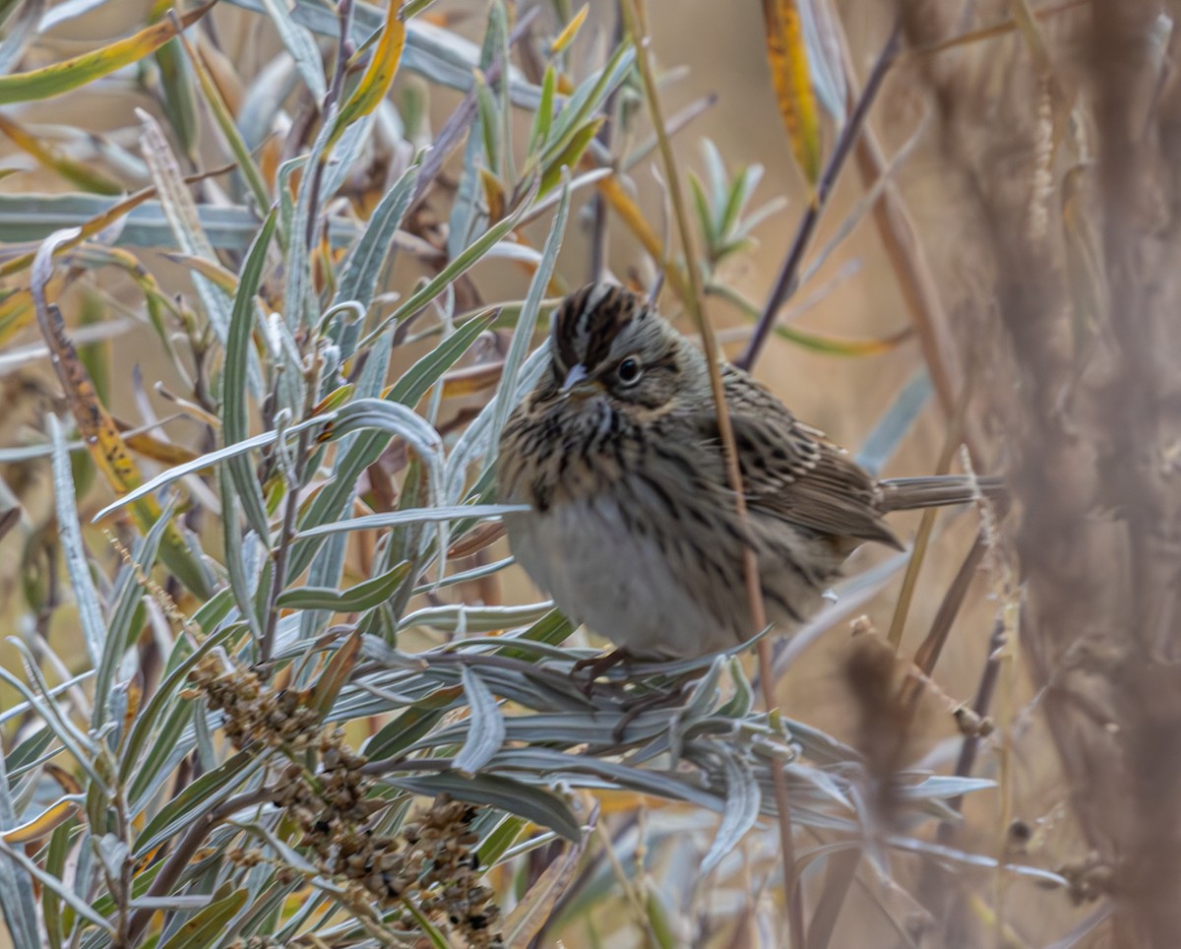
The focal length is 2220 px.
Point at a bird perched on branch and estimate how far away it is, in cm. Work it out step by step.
Location: (674, 489)
Endpoints: (512, 418), (898, 546)
Apparent size = √((898 - 512)² + (546 - 418)²) = 407 px
Physical size ≈ 8.0 cm
Distance = focal length · physical size / apparent size = 2220 · 8.0 / 407 = 43.6 cm
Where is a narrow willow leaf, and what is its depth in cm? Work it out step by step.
Location: (104, 423)
Endpoints: (33, 260), (203, 597)
Apparent size = √((203 - 33)² + (597 - 260)²) = 377 px
Physical size ≈ 6.2 cm
Distance = focal length · physical size / apparent size = 2220 · 6.2 / 377 = 36.5 cm
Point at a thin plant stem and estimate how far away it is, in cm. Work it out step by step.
Location: (817, 205)
Endpoints: (744, 367), (898, 25)
Apparent size = √((898 - 744)² + (367 - 25)²) = 375 px
Physical size ≈ 7.7 cm
Distance = focal length · physical size / apparent size = 2220 · 7.7 / 375 = 45.6 cm
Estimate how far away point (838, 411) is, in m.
0.609
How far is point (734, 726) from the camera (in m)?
0.328
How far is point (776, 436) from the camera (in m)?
0.476
